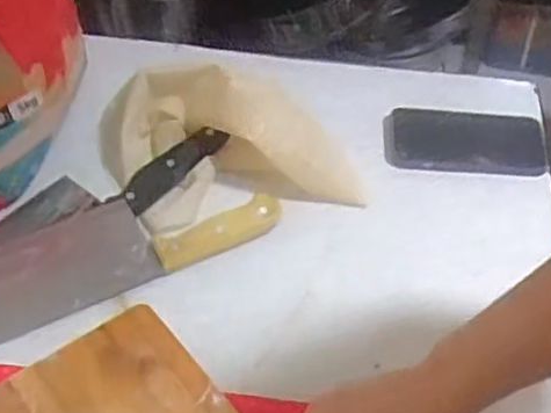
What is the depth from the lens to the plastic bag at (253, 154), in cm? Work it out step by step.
Opposite edges: (107, 168), (334, 138)
True size across the line of sight ≈ 19.7 cm
Size in the image = √((334 − 107)² + (168 − 138)²) = 229 px
Focal length ≈ 760 px
Depth = focal length × true size / size in the image = 760 × 19.7 / 229 = 65.4 cm
